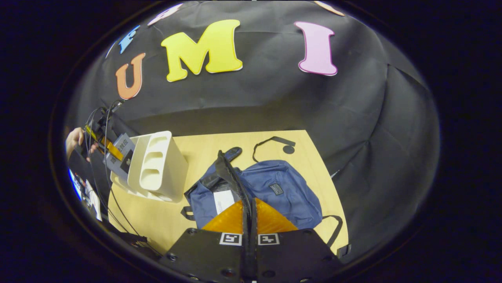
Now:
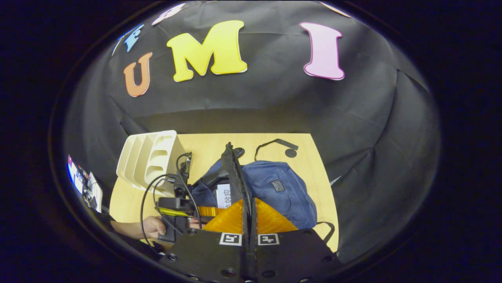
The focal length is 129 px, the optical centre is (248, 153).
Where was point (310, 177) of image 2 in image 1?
[310, 171]
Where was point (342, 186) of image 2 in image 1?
[341, 180]
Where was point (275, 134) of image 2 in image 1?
[271, 132]
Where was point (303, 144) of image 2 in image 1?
[300, 140]
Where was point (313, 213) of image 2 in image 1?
[317, 209]
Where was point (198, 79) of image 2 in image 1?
[192, 79]
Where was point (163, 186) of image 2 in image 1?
[160, 190]
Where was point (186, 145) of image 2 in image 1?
[181, 147]
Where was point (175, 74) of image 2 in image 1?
[168, 73]
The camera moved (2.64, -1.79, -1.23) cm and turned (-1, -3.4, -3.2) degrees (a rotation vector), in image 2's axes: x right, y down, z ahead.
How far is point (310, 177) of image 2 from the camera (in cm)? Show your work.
In image 1: (310, 171)
Lens distortion: too large to triangulate
Depth: about 48.8 cm
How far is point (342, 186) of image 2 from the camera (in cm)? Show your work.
In image 1: (341, 180)
Lens distortion: too large to triangulate
Depth: about 71.9 cm
